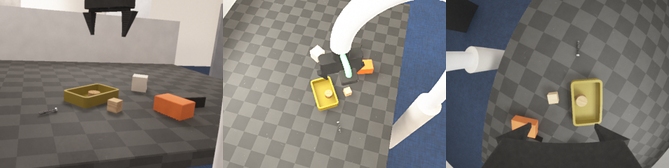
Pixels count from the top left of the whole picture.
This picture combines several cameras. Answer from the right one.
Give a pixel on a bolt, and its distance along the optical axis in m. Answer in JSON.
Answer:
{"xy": [577, 49], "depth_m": 0.267}

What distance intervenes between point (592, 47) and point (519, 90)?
0.764 feet

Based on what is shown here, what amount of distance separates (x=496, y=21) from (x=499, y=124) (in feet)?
3.36

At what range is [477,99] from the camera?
3.525 feet

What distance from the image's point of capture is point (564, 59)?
28.2 cm

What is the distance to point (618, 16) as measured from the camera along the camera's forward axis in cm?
24.2

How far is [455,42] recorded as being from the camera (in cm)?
97.6

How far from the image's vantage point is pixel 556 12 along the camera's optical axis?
259mm

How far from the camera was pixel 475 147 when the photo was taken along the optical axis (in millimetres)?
1283

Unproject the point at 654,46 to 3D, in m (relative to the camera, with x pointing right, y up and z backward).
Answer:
(0.302, 0.117, -0.243)

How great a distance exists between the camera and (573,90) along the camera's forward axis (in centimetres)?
27.1

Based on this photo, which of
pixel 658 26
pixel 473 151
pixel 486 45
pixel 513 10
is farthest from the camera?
pixel 473 151

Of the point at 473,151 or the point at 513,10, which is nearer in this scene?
the point at 513,10

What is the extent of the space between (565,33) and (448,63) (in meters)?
0.32

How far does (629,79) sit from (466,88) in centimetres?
155.3

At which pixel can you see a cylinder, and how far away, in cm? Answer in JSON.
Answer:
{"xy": [581, 100], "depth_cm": 27.4}

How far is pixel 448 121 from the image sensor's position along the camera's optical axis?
1272 millimetres

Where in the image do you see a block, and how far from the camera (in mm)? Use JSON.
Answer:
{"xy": [553, 97], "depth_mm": 279}

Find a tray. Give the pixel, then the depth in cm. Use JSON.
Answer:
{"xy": [593, 104], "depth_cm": 29.4}

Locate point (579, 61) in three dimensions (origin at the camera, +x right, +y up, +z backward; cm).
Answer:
(5.5, 5.8, -27.9)
